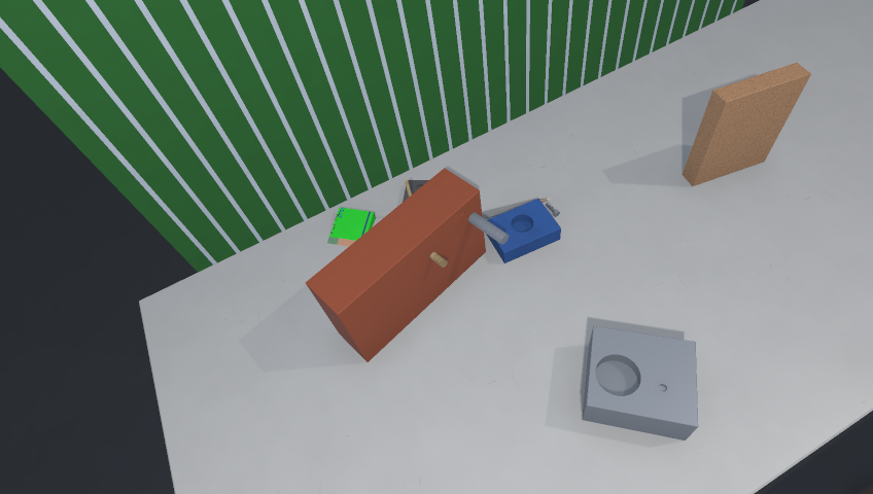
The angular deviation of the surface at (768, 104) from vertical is 0°.
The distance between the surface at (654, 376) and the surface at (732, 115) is 0.33 m.
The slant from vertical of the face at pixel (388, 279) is 0°.
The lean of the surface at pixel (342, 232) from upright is 76°.
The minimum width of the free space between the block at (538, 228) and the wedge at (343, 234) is 0.16 m.
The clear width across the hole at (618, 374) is 0.04 m.
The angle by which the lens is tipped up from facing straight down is 36°.
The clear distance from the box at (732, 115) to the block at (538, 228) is 0.20 m.
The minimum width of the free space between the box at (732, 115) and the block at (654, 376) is 0.26 m.
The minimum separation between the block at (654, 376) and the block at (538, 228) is 0.14 m.
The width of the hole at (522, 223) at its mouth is 0.03 m.
